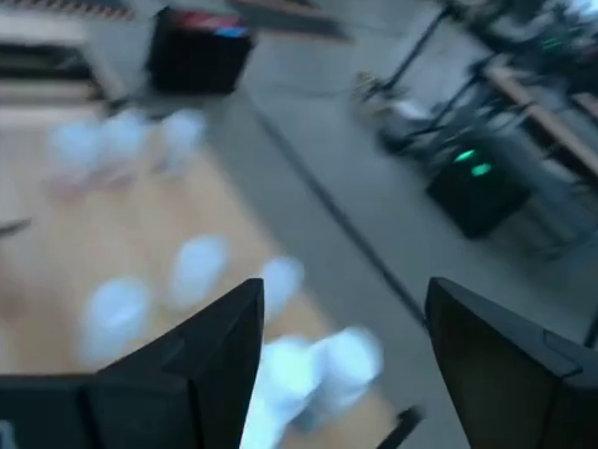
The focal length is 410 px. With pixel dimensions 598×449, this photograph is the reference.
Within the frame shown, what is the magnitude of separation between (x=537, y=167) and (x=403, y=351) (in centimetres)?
172.5

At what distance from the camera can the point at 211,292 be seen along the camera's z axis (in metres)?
0.35

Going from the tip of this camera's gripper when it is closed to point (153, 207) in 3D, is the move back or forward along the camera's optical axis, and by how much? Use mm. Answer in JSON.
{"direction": "forward", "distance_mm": 278}

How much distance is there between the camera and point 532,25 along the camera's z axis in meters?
2.86

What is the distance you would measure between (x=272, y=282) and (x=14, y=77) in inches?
21.59

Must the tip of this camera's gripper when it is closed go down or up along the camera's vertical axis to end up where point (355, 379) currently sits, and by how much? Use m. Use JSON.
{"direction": "down", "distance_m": 0.088}

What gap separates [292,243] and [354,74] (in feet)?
7.72

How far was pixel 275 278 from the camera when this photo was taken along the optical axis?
32.5 centimetres

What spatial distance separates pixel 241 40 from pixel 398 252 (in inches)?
61.66

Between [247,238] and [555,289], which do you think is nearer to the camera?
[247,238]

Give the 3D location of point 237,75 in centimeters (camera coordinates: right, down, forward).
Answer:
(-39.7, -95.9, 261.0)

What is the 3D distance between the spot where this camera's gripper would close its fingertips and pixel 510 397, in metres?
0.05

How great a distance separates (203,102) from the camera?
2394 millimetres

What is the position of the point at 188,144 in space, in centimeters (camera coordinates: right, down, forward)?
(-12.1, -8.8, 44.5)

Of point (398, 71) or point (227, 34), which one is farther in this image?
point (398, 71)

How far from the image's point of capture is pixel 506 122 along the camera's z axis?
2.81m

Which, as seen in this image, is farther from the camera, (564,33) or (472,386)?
(564,33)

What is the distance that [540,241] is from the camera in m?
2.91

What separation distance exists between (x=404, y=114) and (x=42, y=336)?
347.7cm

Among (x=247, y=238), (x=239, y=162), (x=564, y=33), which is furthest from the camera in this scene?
(x=564, y=33)

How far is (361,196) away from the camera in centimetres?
251.7

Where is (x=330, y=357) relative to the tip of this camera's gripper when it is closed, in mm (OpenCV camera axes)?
(9, 68, 156)

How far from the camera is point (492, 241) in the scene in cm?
290.1

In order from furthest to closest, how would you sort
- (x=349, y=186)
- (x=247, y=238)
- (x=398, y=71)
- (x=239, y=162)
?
(x=398, y=71)
(x=349, y=186)
(x=239, y=162)
(x=247, y=238)

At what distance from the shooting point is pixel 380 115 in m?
3.41

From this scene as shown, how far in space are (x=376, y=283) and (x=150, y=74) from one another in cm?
173.7

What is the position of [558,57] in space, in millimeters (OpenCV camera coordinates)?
(1841, -1180, 2814)
